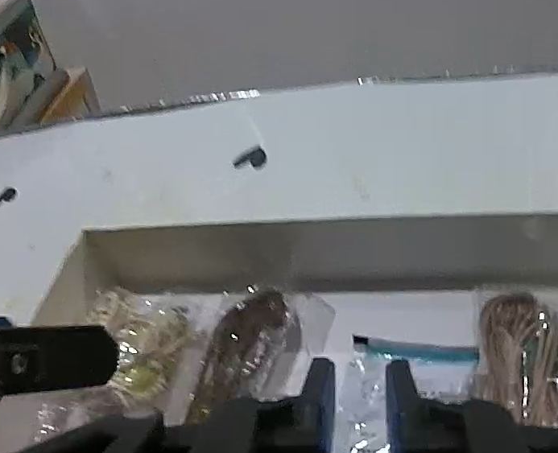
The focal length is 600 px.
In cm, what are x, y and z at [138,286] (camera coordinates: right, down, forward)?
(-9.7, 4.1, 40.4)

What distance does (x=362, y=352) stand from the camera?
32.1 cm

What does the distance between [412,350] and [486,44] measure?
952mm

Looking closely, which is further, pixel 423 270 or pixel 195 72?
pixel 195 72

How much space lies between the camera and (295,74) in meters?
1.231

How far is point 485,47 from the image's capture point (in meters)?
1.097

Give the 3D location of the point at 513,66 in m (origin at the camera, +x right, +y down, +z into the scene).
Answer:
(0.466, -0.326, 1.111)

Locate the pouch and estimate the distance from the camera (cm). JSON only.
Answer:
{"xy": [368, 420], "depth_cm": 29.2}

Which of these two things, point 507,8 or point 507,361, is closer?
point 507,361

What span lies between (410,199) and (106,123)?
0.343 m

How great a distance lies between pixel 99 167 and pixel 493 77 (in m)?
0.363

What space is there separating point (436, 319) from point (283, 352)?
88mm

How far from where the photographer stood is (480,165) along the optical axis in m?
0.406

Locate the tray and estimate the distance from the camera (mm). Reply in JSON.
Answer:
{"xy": [342, 242], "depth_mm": 342}

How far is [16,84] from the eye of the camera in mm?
1197

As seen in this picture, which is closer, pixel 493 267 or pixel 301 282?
pixel 493 267

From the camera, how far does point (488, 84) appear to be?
47.4cm

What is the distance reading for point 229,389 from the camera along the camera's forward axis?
0.316m

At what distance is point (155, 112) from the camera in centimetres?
58.5
